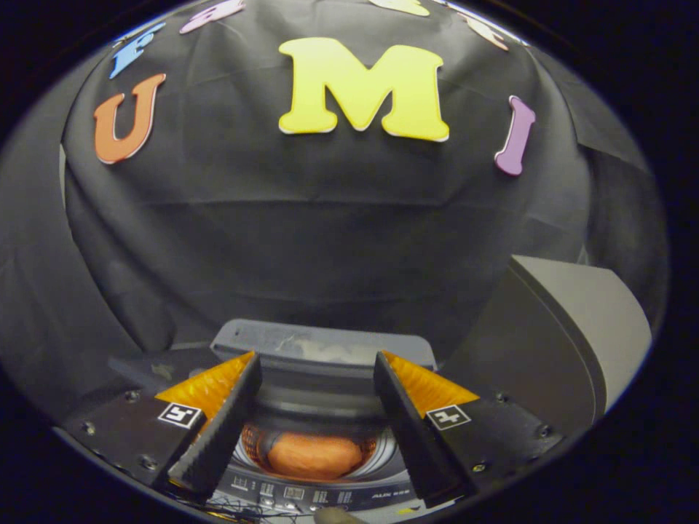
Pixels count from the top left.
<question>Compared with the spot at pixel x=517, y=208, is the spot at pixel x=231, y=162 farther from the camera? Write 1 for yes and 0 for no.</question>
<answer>0</answer>
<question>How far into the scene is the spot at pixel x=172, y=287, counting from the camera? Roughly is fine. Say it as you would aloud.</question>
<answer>six hundred five millimetres</answer>
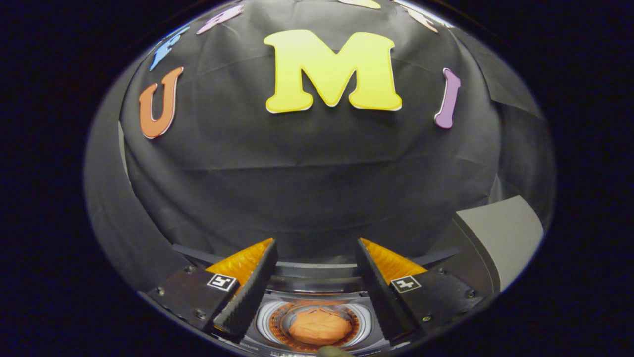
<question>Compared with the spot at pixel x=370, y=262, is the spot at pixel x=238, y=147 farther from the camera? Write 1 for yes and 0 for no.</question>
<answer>1</answer>
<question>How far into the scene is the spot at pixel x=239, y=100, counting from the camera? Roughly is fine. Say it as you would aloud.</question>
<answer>three hundred twenty-seven millimetres</answer>
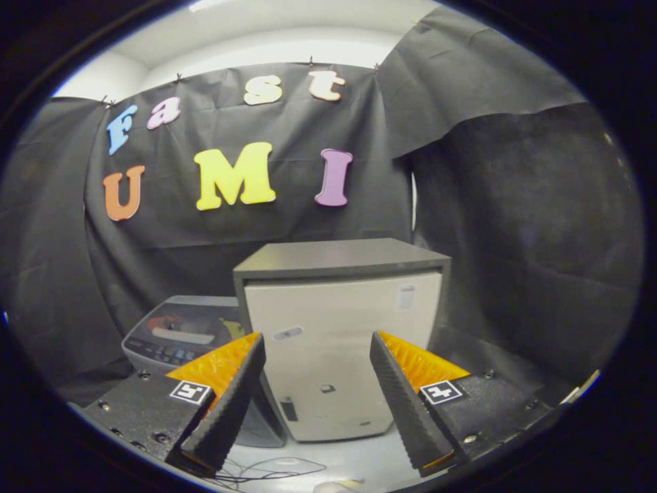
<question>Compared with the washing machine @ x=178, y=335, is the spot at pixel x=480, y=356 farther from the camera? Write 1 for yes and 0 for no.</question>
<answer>1</answer>
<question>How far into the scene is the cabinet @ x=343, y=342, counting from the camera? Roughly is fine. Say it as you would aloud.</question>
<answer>three hundred sixty-four millimetres</answer>
